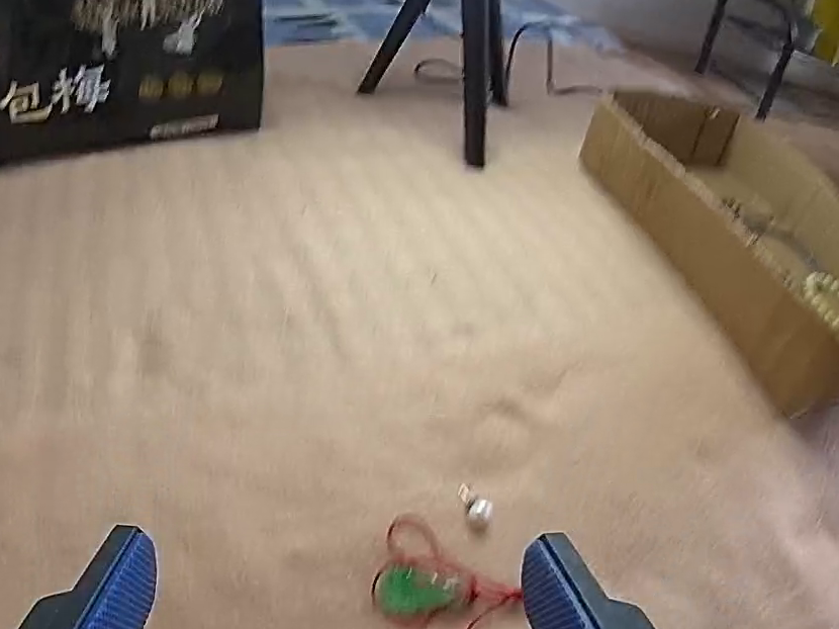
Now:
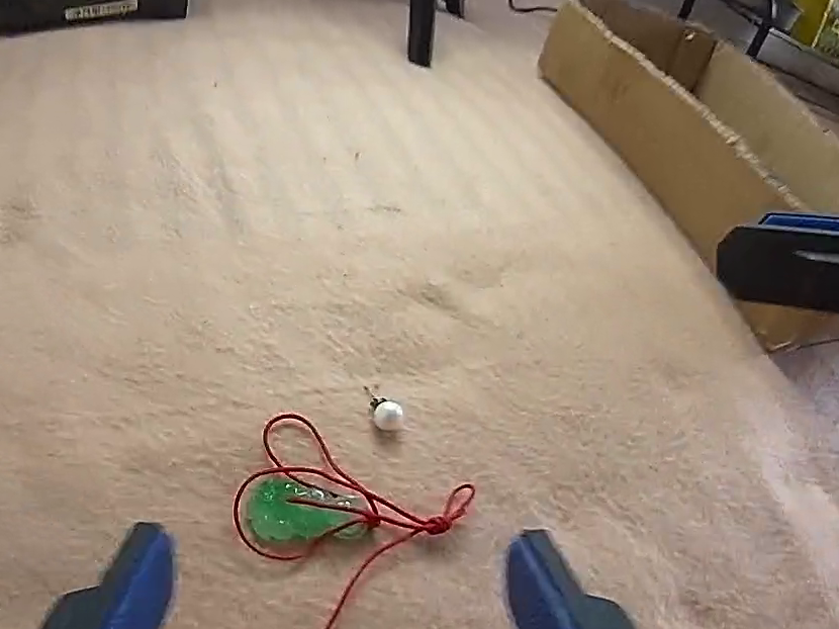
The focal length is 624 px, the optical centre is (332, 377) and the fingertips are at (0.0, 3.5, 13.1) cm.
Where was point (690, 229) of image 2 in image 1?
[719, 312]
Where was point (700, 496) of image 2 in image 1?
[723, 554]
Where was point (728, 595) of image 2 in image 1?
out of view
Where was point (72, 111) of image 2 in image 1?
[178, 240]
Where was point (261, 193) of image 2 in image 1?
[358, 320]
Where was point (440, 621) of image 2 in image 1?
out of view
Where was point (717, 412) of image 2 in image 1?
[740, 481]
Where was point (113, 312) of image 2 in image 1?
[253, 437]
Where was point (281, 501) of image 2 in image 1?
[405, 584]
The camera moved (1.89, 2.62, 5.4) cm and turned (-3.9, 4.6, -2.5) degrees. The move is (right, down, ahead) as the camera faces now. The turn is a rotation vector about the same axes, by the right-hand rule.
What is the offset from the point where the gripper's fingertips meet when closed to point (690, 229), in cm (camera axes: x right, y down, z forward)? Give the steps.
In image 1: (719, 312)
Lens distortion: too large to triangulate
Depth ≈ 27.4 cm
Right of the camera ≈ 18.3 cm
Down from the camera ≈ -7.6 cm
Offset = (right, down, depth) - fingertips = (18.3, -7.6, 27.4) - (0.0, 3.5, 13.1) = (18.3, -11.1, 14.3) cm
Is that point where the fingertips would close? no
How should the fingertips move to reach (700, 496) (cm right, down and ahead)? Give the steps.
In image 1: (723, 554)
Lens distortion: too large to triangulate
Depth ≈ 18.6 cm
Right of the camera ≈ 12.7 cm
Down from the camera ≈ 4.1 cm
Offset = (right, down, depth) - fingertips = (12.7, 4.1, 18.6) - (0.0, 3.5, 13.1) = (12.7, 0.6, 5.5) cm
Is that point where the fingertips would close? no
